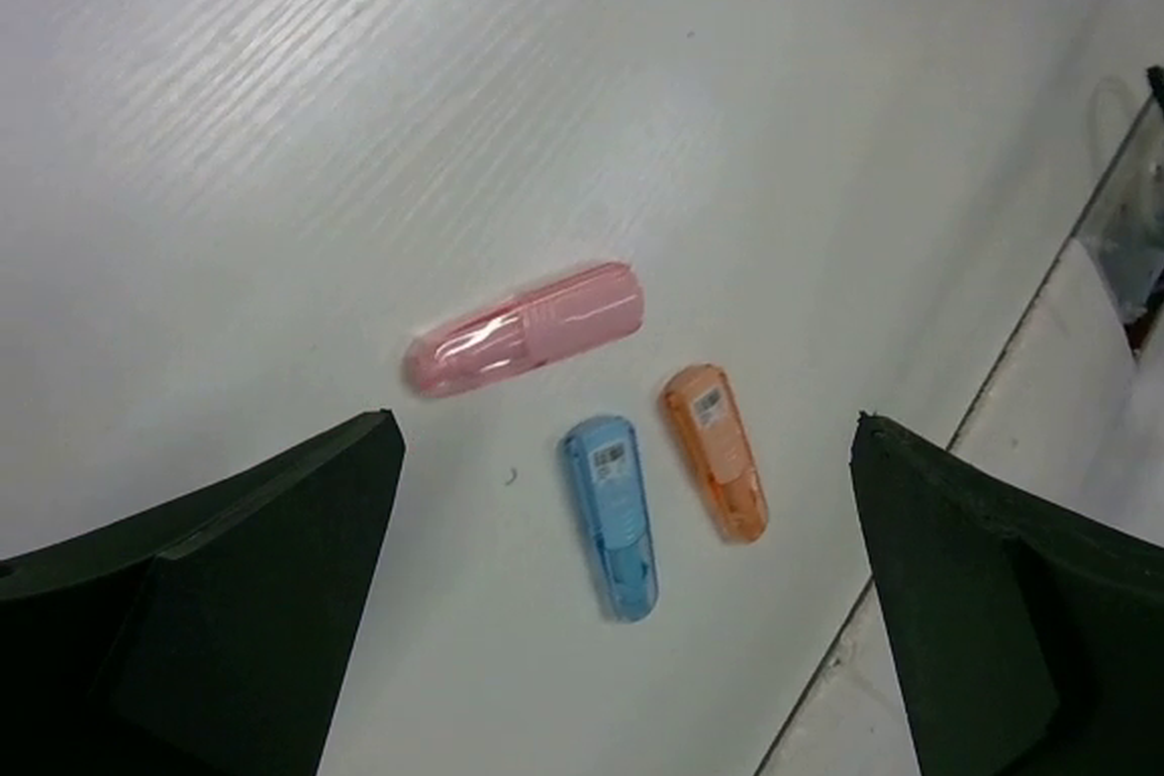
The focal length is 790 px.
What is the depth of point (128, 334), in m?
0.210
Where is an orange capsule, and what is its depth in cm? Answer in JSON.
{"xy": [698, 395], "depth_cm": 30.9}
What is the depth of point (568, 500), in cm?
29.6
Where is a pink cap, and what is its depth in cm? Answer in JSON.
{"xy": [554, 322], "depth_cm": 27.3}
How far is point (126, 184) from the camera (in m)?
0.205
